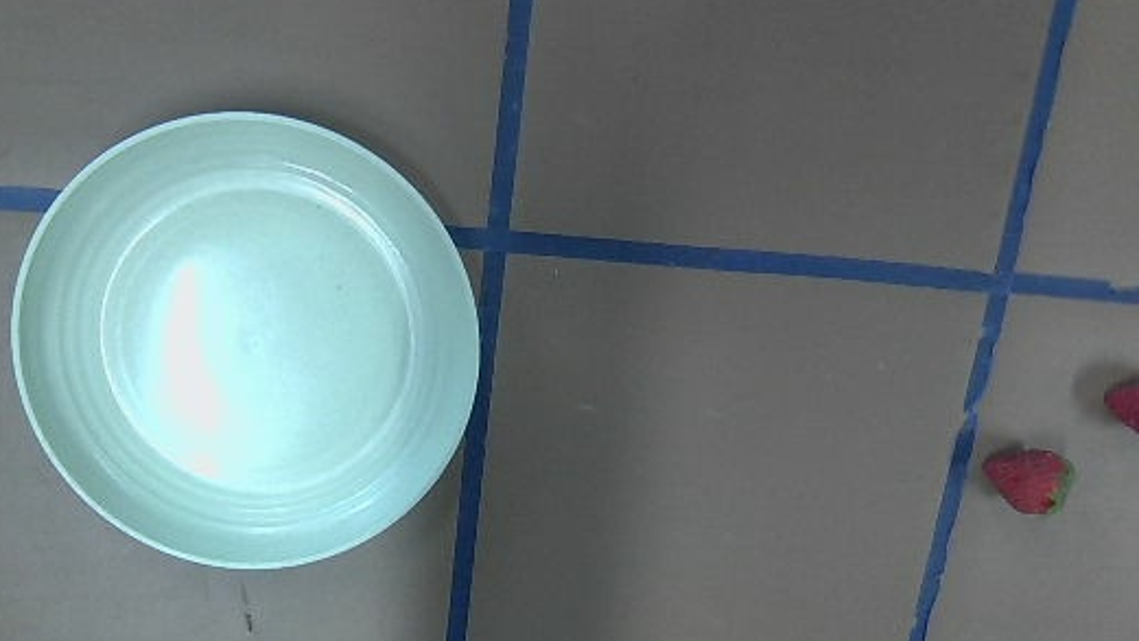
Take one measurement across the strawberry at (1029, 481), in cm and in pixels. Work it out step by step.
Real size: about 3.0 cm
Edges: (1029, 449), (1029, 513)
Size in pixels = 513 - 449 = 64 px
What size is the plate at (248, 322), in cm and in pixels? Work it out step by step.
Real size: about 19.7 cm
Edges: (14, 341), (477, 341)
Size in pixels = 477 - 14 = 463 px
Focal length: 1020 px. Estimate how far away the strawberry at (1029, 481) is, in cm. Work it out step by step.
Distance = focal length * real size / size in pixels = 1020 * 3.0 / 64 = 47.8 cm
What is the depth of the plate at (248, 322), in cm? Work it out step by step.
Distance = focal length * real size / size in pixels = 1020 * 19.7 / 463 = 43.4 cm
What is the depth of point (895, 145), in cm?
45.8
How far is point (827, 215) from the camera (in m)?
0.47
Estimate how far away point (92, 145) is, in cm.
43.7
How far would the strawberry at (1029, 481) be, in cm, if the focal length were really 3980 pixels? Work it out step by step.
Distance = focal length * real size / size in pixels = 3980 * 3.0 / 64 = 186.6 cm
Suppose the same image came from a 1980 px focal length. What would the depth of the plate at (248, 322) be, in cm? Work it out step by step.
Distance = focal length * real size / size in pixels = 1980 * 19.7 / 463 = 84.2 cm
